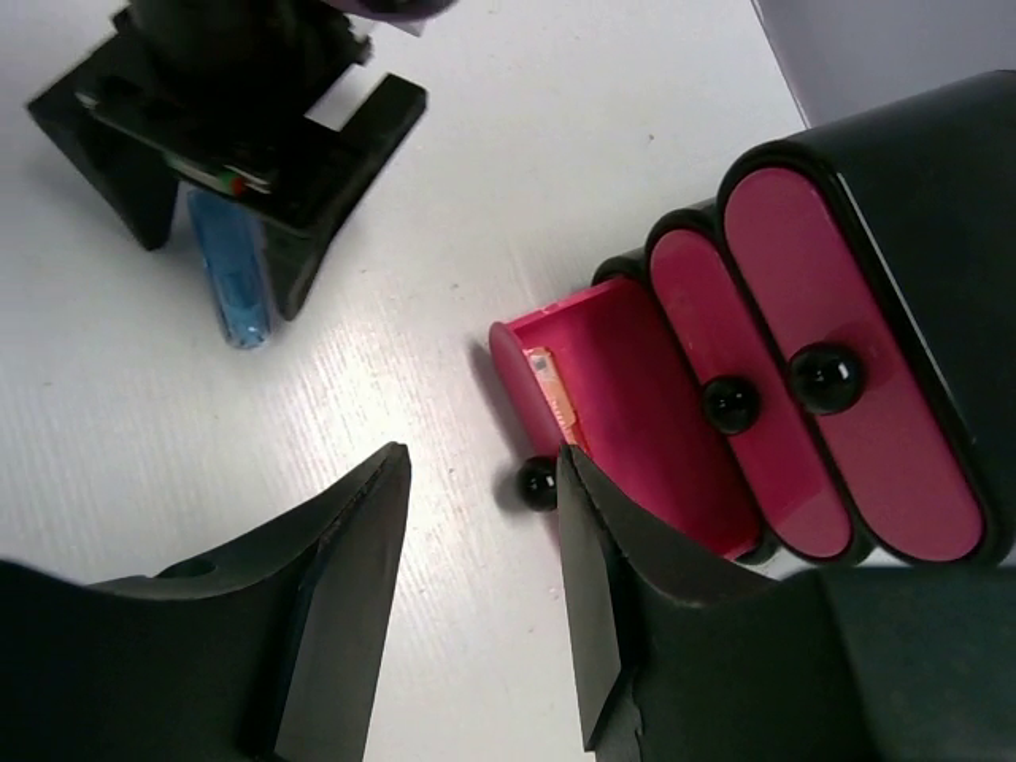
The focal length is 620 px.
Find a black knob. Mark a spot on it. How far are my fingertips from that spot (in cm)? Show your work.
Where the fingertips would meet: at (482, 459), depth ≈ 14.9 cm
Black knob: at (827, 372), depth ≈ 24.6 cm
Ahead = object depth - fingertip depth = 24.6 - 14.9 = 9.7 cm
Right of the fingertips ≈ 13.3 cm
Down from the fingertips ≈ -2.4 cm
Straight-line distance = sqrt(ahead^2 + right^2 + down^2) = sqrt(9.7^2 + 13.3^2 + (-2.4)^2) = 16.6 cm
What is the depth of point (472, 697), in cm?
31.9
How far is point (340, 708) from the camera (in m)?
0.090
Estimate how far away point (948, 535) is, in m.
0.247
